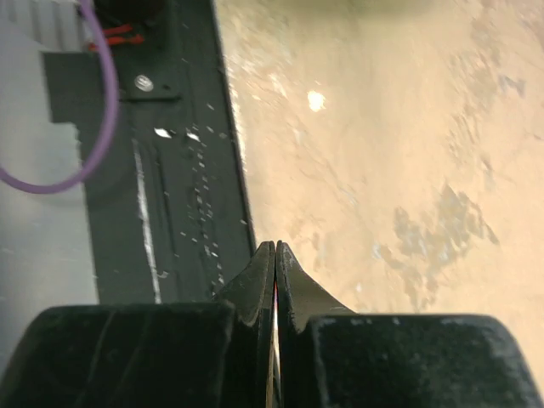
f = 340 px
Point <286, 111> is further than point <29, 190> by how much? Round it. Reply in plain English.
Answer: Behind point <29, 190>, at a greater camera distance, sits point <286, 111>, by 10 cm.
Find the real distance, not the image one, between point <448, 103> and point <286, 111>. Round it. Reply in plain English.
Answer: The distance from point <448, 103> to point <286, 111> is 24 cm.
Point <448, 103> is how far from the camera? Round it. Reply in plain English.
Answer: From the lens, point <448, 103> is about 45 cm away.
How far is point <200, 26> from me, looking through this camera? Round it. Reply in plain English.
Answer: Measured from the camera, point <200, 26> is 35 cm away.
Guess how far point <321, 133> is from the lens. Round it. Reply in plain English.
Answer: Point <321, 133> is at a depth of 39 cm.
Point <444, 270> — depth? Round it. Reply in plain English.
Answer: Point <444, 270> appears at a camera distance of 42 cm.
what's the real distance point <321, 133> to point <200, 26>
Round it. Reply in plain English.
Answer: A string stretched from point <321, 133> to point <200, 26> would measure 17 cm.
